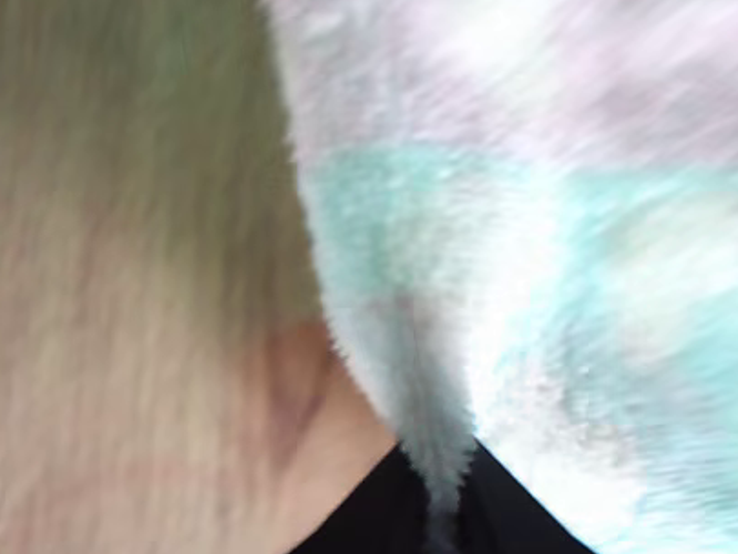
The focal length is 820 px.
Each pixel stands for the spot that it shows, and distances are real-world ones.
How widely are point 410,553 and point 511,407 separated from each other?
65 millimetres

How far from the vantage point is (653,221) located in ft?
0.51

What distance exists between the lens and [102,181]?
0.16m

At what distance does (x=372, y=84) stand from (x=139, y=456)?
0.08 metres

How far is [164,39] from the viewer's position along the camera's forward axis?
155mm

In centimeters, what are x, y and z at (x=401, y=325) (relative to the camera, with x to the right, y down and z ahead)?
(0.6, 0.9, 16.0)

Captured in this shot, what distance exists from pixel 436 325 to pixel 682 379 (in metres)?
0.05

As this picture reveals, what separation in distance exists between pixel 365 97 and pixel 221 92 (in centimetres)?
2.7

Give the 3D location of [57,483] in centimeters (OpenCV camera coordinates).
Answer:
(-5.9, 3.9, 16.1)

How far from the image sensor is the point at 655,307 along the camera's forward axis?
0.16 metres

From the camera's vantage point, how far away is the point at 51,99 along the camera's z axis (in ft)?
0.51

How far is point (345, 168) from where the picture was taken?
0.16m

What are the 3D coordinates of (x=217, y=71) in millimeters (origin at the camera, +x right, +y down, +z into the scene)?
(-28, -38, 156)

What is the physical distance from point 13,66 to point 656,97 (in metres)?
0.12

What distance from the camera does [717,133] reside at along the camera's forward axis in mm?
155

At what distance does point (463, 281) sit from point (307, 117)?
0.04 meters

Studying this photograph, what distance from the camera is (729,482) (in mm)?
161

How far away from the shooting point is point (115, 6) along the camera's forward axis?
0.505ft
